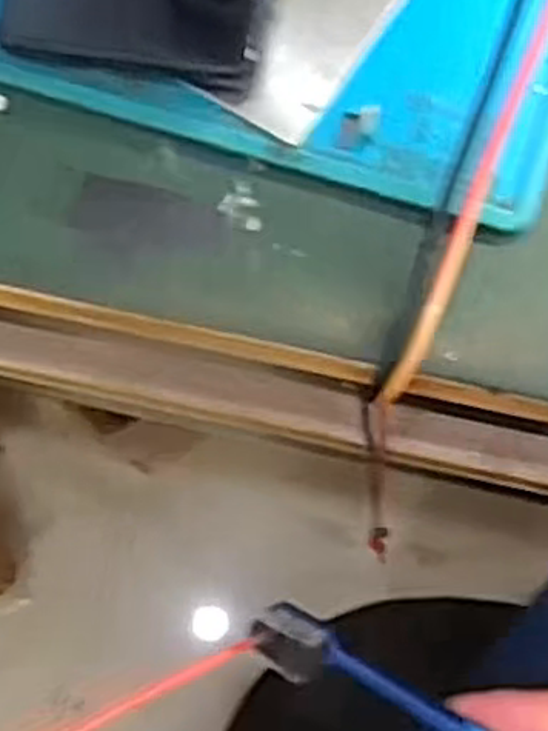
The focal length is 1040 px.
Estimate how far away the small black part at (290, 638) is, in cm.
30.9
